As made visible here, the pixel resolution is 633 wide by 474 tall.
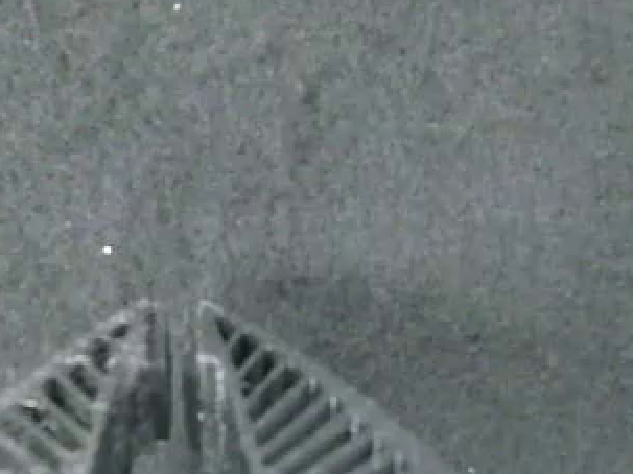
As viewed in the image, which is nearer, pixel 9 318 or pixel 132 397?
pixel 132 397

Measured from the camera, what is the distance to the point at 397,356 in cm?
14.0

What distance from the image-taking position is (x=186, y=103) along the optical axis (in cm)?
14.0

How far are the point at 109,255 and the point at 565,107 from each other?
0.233 feet

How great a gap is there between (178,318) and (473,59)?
0.193 ft

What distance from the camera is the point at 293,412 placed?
0.105 metres

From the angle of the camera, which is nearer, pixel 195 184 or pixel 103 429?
pixel 103 429

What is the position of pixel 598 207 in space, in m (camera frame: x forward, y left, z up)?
(0.143, -0.041, 0.004)

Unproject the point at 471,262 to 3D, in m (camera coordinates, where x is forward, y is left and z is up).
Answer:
(0.140, -0.022, -0.004)

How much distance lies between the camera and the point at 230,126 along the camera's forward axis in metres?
0.140

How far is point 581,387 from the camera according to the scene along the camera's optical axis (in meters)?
0.140

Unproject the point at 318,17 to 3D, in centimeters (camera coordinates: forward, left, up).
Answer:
(14.4, 0.0, 3.3)

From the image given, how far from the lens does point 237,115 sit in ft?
0.461

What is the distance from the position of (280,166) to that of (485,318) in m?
0.037

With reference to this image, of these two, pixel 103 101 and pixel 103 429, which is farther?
pixel 103 101

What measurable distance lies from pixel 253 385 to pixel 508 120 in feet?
0.192

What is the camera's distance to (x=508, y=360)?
14.0cm

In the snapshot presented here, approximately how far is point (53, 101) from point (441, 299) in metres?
0.064

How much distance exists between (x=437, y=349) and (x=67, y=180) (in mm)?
59

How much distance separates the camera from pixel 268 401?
0.108m

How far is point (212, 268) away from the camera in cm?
13.7
